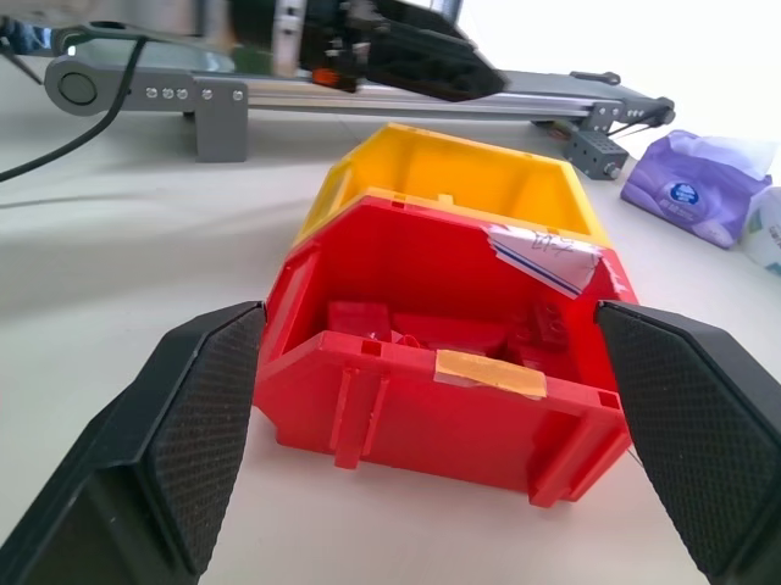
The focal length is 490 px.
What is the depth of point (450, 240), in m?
0.247
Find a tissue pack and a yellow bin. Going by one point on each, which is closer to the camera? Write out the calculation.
Tissue pack: at (696, 182), depth ~ 47.8 cm
Yellow bin: at (421, 167), depth ~ 34.7 cm
Compare the depths: 34.7 < 47.8
Answer: yellow bin
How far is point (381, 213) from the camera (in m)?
0.240
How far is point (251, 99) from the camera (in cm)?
39.9
